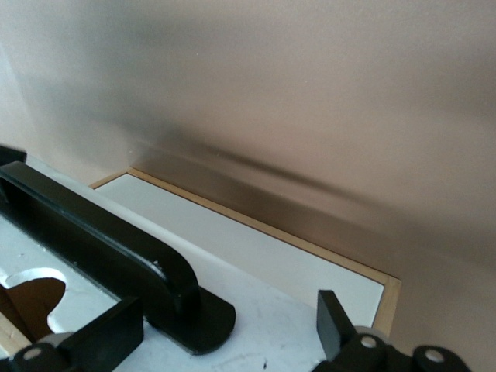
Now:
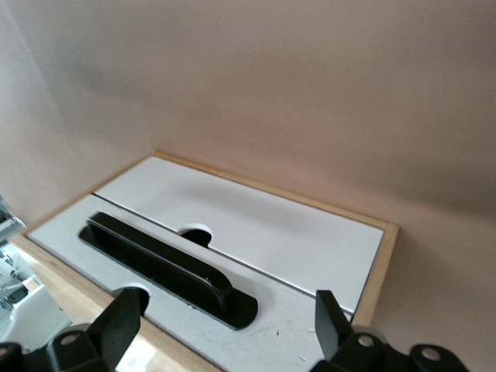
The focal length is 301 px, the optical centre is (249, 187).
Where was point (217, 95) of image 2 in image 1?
[203, 113]
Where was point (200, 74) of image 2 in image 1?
[185, 89]
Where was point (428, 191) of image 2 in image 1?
[438, 245]
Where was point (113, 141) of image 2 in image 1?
[87, 153]
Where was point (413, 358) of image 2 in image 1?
on the gripper
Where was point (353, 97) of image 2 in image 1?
[358, 129]
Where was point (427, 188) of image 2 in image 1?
[438, 241]
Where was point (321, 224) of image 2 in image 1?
[311, 271]
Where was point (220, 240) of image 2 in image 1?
hidden
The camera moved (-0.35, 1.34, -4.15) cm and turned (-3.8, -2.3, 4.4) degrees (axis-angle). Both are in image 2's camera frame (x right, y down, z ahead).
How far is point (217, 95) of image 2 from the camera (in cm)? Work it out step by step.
Same point in image 1: (203, 113)
Lens distortion: small
Without the rotation = (203, 113) rotated by (3.8, 2.3, -4.4) degrees = (208, 95)
Parallax in x = 208 − 217 = -9 px, too small to triangulate
Depth by eye ≈ 31.9 cm
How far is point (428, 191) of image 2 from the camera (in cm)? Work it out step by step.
Same point in image 1: (438, 245)
Lens distortion: small
Without the rotation = (438, 245) rotated by (3.8, 2.3, -4.4) degrees = (457, 210)
Parallax in x = 457 − 428 = 29 px
Pixels from centre = 457 − 249 = 208 px
Depth = (focal length × move right − pixels from centre × move ahead) ÷ parallax = (301 × (-0.35) − 208 × (-4.15)) ÷ 29 = (-105.35 − (-863.2)) ÷ 29 = 757.85 ÷ 29 = 26.1 cm
